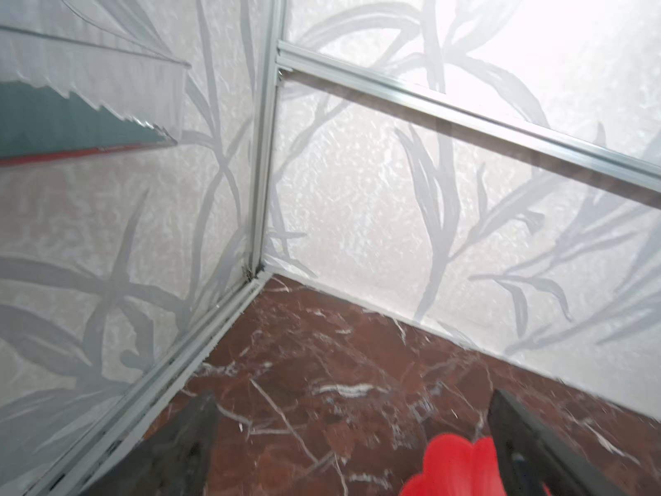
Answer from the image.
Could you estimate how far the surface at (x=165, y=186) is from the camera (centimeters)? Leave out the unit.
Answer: 37.5
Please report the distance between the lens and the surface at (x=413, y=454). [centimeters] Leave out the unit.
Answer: 37.7
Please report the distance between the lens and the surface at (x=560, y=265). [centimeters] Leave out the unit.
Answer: 47.8
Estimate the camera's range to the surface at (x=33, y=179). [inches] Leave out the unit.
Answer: 9.8
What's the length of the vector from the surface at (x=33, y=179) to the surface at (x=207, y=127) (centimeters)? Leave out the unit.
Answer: 20.6
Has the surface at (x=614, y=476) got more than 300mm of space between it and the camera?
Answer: Yes.
